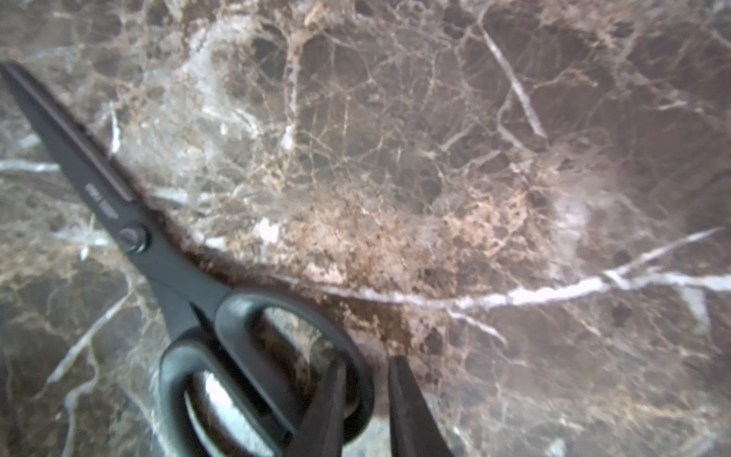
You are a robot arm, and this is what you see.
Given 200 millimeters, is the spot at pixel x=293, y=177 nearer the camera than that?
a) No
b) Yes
b
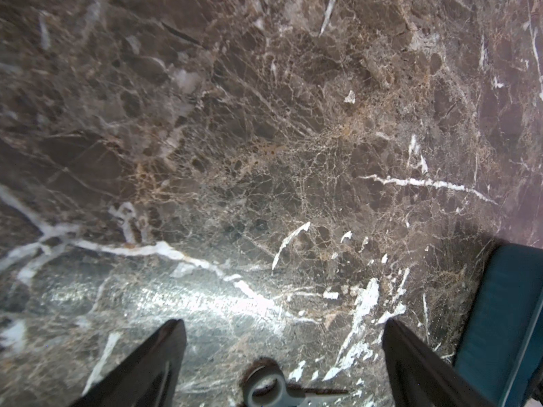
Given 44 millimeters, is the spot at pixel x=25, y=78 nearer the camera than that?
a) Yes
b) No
b
